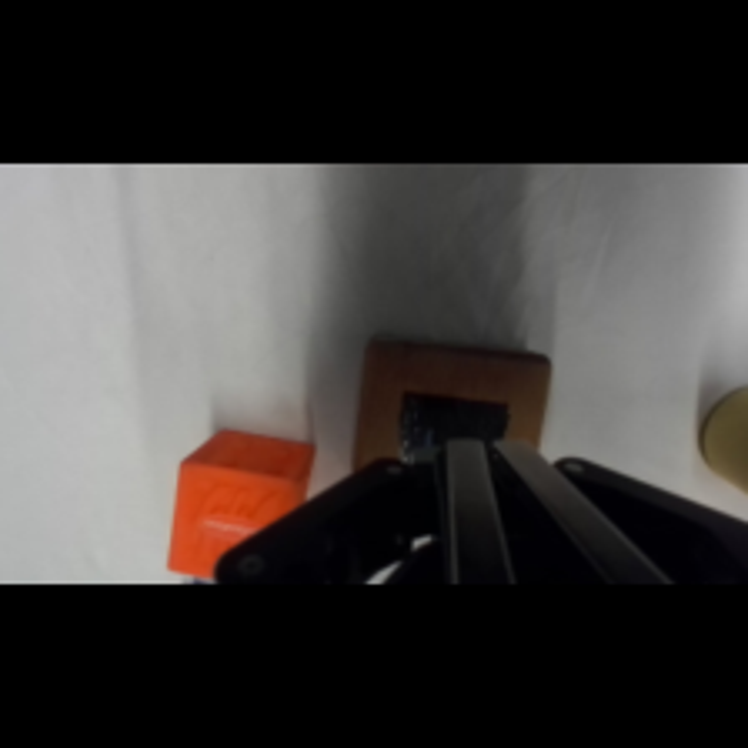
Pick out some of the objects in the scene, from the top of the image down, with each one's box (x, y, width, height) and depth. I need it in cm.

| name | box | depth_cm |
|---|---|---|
| brown wooden square block | [354, 341, 197, 130] | 19.3 |
| orange cube | [167, 431, 147, 150] | 18.7 |

